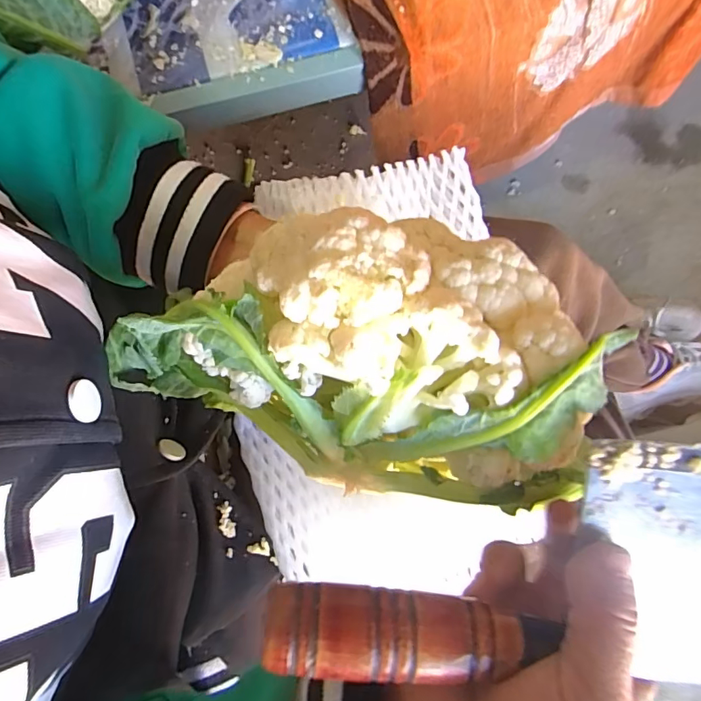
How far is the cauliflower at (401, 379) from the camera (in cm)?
20.1
